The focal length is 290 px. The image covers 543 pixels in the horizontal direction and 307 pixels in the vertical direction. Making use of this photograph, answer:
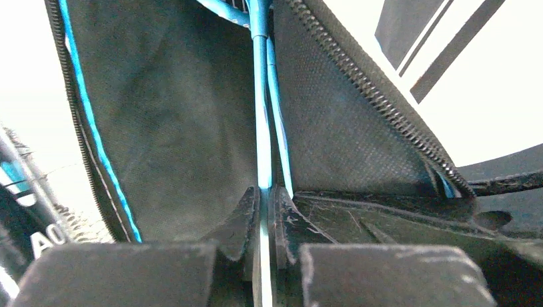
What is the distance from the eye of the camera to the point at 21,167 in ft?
0.683

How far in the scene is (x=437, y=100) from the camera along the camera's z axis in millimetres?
317

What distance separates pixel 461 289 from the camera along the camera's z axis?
3.0 cm

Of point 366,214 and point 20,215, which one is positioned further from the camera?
point 20,215

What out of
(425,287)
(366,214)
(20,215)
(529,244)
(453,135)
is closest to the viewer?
(425,287)

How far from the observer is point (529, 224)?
0.238 feet

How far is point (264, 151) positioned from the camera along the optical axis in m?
0.133

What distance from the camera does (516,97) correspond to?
353 millimetres

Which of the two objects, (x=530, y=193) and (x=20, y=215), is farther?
(x=20, y=215)

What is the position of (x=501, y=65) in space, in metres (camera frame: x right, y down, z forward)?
(0.281, -0.107, 0.346)

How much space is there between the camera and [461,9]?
32.1cm

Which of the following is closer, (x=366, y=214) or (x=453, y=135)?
(x=366, y=214)

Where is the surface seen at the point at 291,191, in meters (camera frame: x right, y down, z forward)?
(0.010, 0.019, 0.142)

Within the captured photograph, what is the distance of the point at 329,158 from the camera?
124mm

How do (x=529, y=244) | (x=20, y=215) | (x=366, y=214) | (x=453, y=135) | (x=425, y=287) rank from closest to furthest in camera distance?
(x=425, y=287), (x=529, y=244), (x=366, y=214), (x=20, y=215), (x=453, y=135)

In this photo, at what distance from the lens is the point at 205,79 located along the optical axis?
0.673 ft

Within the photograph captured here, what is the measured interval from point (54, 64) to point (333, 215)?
0.232 m

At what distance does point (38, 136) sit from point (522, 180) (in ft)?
0.922

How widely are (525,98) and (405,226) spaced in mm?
394

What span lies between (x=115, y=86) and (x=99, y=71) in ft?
0.051

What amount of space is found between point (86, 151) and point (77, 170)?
0.016 metres

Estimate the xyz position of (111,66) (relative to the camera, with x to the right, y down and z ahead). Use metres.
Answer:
(-0.118, -0.064, 0.212)

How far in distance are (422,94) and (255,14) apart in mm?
257
